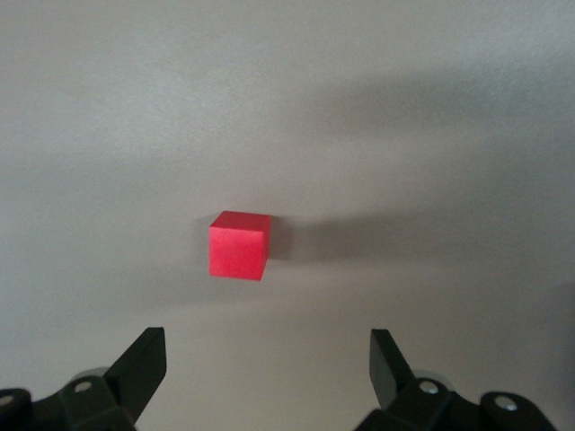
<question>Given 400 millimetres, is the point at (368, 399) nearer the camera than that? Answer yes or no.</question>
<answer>yes</answer>
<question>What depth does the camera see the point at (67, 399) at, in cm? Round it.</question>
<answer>10 centimetres</answer>
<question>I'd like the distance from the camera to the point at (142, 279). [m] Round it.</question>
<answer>0.25 metres</answer>
